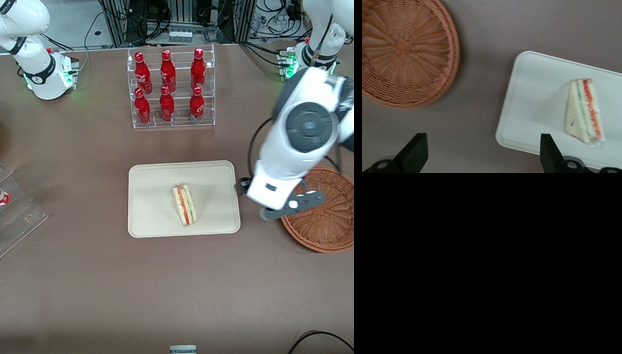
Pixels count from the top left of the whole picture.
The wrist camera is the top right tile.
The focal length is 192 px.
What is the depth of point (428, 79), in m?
0.474
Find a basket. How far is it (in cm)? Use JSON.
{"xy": [398, 42], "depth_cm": 45.9}
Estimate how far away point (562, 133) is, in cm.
50.4
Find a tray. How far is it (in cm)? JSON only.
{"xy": [538, 101], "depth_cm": 48.5}
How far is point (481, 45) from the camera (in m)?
0.460
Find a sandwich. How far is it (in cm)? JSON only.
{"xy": [583, 111], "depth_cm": 41.7}
